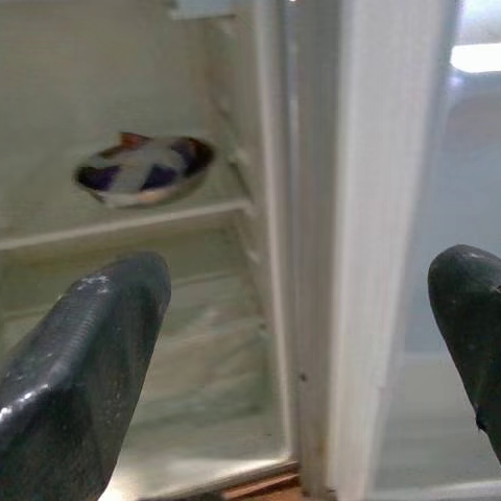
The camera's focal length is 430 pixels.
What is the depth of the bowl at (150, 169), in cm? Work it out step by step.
Physical span ≈ 14.7 cm
Opposite edges: (75, 169), (207, 169)
Span in pixels = 207 − 75 = 132 px
Depth = focal length × physical span / span in pixels = 430 × 14.7 / 132 = 47.9 cm
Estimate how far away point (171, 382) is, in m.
0.619
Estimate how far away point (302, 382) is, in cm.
48.1
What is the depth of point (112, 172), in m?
0.466
